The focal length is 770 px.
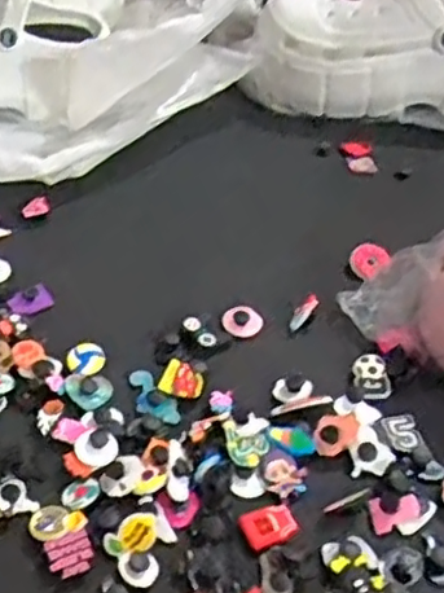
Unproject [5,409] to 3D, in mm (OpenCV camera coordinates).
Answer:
(-134, 70, 463)

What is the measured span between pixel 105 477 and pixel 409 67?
18.09 inches

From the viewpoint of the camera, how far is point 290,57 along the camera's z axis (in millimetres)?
698

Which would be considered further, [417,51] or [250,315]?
[417,51]

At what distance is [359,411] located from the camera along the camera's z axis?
1.597 ft

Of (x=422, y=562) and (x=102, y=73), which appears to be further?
(x=102, y=73)

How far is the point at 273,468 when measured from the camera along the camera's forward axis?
0.444 m

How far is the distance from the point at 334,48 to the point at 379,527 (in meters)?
0.431

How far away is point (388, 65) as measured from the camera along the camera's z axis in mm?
693

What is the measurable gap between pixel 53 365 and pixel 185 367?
85 millimetres

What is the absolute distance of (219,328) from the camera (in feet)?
1.737

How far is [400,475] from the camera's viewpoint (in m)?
0.448

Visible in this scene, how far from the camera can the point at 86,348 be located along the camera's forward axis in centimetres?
49.8

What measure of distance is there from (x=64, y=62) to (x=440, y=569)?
488 mm

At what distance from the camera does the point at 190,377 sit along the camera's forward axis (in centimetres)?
48.7

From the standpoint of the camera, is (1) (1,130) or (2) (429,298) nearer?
(2) (429,298)

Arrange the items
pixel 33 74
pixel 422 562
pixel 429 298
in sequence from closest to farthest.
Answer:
pixel 422 562 → pixel 429 298 → pixel 33 74

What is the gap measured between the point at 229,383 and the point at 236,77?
0.309 meters

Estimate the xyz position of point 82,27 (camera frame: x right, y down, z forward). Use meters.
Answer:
(-0.123, -0.234, 0.683)

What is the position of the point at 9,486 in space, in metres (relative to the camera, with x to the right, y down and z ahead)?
(-0.120, 0.108, 0.422)

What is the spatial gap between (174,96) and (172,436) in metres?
0.316

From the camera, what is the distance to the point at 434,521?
43.7cm

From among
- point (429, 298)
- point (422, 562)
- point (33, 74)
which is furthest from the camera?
point (33, 74)
